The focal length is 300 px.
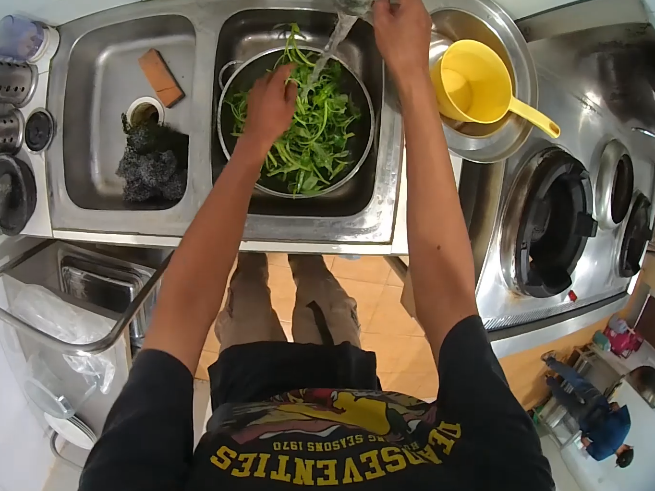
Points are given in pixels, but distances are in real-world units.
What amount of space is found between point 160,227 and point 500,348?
6.471 ft

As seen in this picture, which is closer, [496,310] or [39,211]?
[39,211]

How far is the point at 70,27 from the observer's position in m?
0.299

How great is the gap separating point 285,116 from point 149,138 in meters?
0.344

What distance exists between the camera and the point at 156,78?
48.8 cm

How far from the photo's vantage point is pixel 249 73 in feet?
1.643

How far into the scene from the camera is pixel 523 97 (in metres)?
0.416

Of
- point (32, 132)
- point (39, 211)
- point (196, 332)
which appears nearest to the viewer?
point (196, 332)

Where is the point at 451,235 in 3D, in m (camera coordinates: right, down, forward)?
(0.130, -0.009, 0.288)

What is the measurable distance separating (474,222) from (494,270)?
0.461 ft

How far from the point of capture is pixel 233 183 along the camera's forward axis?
1.112ft

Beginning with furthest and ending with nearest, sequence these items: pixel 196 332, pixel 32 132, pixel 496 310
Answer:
pixel 496 310
pixel 32 132
pixel 196 332

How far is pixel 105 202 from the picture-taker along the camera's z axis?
20.90 inches

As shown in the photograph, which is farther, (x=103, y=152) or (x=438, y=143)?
(x=103, y=152)

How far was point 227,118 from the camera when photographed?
51.4 cm

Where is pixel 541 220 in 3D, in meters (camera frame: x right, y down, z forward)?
(0.482, -0.047, 0.529)

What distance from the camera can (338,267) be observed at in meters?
1.357

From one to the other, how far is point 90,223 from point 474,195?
0.848 metres

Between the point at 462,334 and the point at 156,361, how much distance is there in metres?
0.271

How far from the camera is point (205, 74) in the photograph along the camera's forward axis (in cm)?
43.3

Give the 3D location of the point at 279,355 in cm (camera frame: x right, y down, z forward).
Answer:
(-8.7, 21.0, 53.1)

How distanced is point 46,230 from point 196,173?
42.1 cm

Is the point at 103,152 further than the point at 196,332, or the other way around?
the point at 103,152
